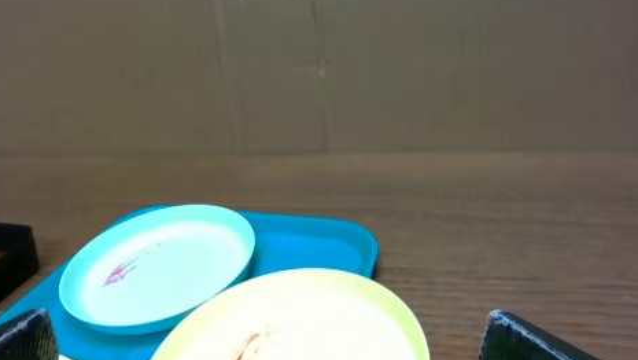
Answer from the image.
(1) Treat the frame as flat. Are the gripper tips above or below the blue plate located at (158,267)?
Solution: Below.
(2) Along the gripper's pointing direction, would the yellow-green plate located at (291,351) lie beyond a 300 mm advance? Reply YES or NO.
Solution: NO.
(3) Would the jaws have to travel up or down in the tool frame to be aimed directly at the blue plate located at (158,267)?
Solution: Down.
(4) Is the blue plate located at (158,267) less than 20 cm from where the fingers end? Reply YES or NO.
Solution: NO.
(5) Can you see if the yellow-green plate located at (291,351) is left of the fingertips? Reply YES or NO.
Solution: NO.
